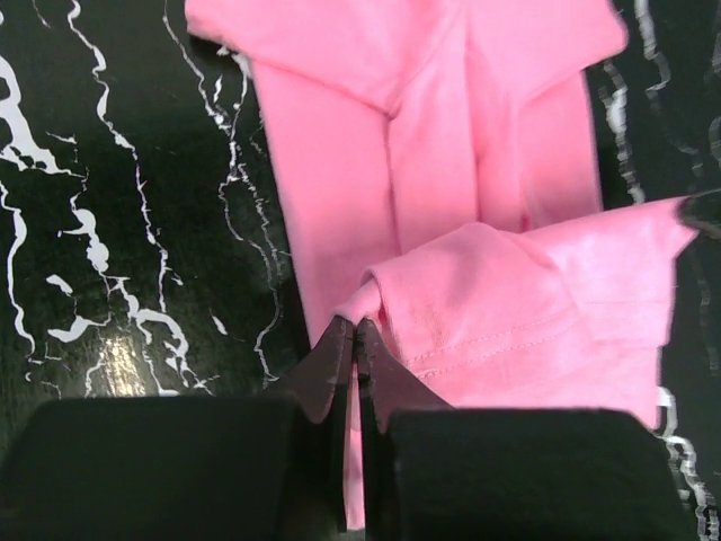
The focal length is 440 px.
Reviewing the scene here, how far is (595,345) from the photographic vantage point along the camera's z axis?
0.206 meters

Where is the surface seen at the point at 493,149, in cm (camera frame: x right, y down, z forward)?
(6.7, -6.4, 22.3)

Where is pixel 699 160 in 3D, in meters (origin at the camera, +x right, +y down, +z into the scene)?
(0.224, -0.076, 0.289)

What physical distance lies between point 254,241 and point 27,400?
117 mm

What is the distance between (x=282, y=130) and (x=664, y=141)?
24.5cm

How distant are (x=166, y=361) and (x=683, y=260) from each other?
0.317m

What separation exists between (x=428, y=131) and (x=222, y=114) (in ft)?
0.325

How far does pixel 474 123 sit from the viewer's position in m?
0.223

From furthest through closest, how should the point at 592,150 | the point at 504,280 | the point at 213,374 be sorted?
the point at 592,150 → the point at 213,374 → the point at 504,280

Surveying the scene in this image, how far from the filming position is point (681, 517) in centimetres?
3.0

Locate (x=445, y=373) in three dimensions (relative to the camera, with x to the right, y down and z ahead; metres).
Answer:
(0.032, 0.038, 0.168)

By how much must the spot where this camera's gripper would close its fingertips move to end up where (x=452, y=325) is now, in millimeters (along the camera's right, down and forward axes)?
(35, -1, 14)

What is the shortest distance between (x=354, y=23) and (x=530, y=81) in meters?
0.098

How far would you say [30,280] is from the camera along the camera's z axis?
18.5 cm

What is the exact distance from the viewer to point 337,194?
211mm

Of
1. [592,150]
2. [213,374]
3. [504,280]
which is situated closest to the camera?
[504,280]

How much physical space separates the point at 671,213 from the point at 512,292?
3.56 inches

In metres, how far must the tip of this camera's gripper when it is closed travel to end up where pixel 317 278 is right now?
0.066

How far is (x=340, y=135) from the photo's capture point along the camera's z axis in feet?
0.697

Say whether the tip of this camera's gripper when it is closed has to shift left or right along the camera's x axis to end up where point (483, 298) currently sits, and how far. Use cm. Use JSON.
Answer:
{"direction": "right", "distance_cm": 4.8}

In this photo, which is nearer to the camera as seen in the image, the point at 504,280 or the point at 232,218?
the point at 504,280

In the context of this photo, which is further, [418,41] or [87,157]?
[418,41]

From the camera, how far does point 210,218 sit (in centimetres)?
20.5

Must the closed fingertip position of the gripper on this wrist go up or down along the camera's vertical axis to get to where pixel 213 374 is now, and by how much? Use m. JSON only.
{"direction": "down", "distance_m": 0.028}

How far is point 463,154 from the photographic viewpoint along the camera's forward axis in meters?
0.219

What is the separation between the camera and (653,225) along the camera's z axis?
19.5 cm
